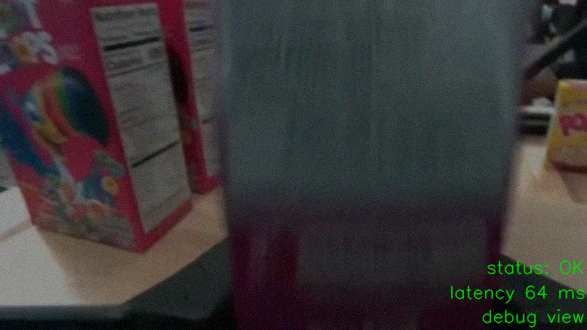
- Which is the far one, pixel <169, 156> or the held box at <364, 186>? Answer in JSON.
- {"answer": "pixel <169, 156>"}
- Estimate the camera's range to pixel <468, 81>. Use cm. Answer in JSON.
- {"answer_cm": 5.0}
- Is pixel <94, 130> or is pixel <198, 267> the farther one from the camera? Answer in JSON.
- {"answer": "pixel <94, 130>"}
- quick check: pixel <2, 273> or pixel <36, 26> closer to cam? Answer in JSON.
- {"answer": "pixel <36, 26>"}
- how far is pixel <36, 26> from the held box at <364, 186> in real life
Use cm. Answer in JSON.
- {"answer_cm": 15.3}
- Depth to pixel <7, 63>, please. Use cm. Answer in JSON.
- {"answer_cm": 16.3}
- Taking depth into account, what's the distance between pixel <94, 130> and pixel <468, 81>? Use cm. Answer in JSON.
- {"answer_cm": 15.1}
